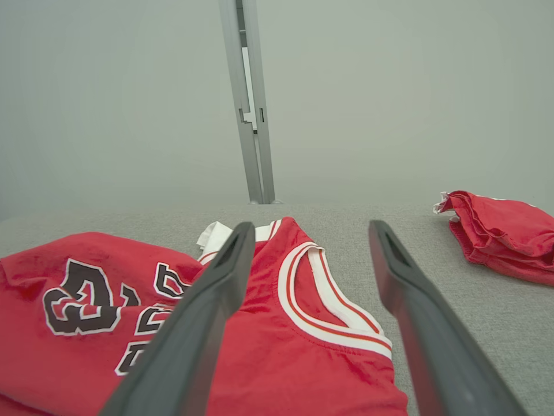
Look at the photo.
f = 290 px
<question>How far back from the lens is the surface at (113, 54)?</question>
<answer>73.8 cm</answer>
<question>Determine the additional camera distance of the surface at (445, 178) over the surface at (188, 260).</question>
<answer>46.0 cm</answer>
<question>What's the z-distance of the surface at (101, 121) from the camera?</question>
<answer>82.3 cm</answer>
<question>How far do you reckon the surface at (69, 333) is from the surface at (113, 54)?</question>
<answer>74.0 cm</answer>
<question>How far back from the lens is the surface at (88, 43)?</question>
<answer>73.5 cm</answer>
